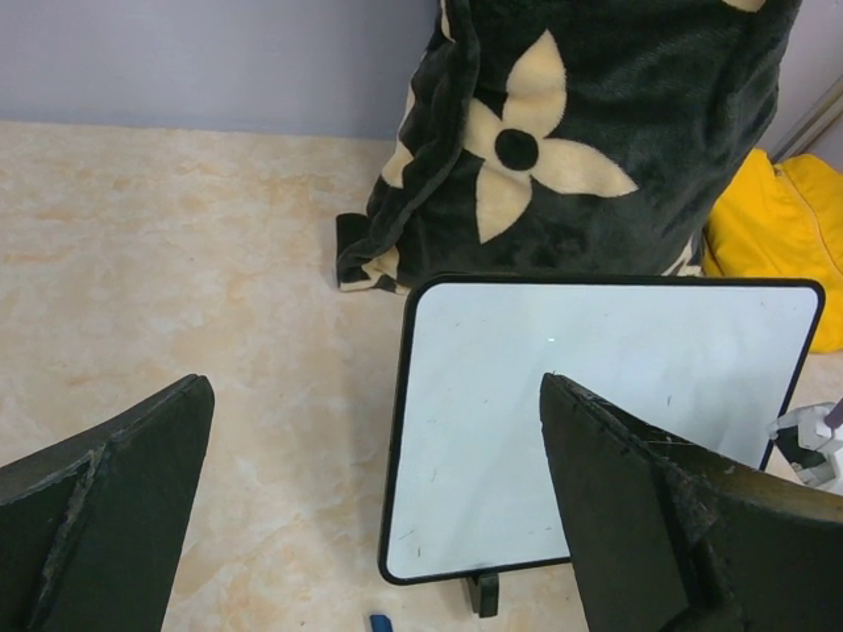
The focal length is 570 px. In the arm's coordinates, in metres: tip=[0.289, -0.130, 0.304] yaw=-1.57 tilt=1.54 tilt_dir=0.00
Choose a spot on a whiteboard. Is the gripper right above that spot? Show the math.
Whiteboard: at (684, 348)
Spot straight below the gripper: (289, 614)
Error right in the image ≈ 0.210 m
Error up in the image ≈ 0.119 m
Image right, in the arm's axes = (cos(yaw), sin(yaw)) = (cos(-1.57), sin(-1.57)) = (0.001, -1.000)
Image up, in the arm's axes = (-sin(yaw), cos(yaw)) = (1.000, 0.001)
Move = error right * image right + error up * image up = 0.210 * (0.001, -1.000) + 0.119 * (1.000, 0.001) = (0.119, -0.210) m
Goal = tip + move = (0.289, -0.130) + (0.119, -0.210) = (0.408, -0.340) m
Length of the move = sqrt(0.119^2 + (-0.210)^2) = 0.241 m
Lined up (within 0.02 m)? 0.241 >= 0.02, so no
